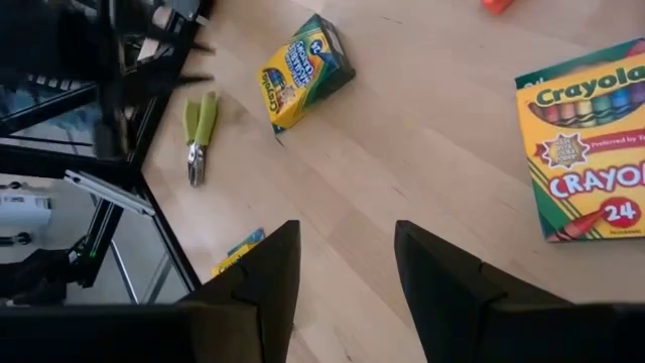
How far is the fingertip position from the crayon box at <307, 70>? [m]

0.26 metres

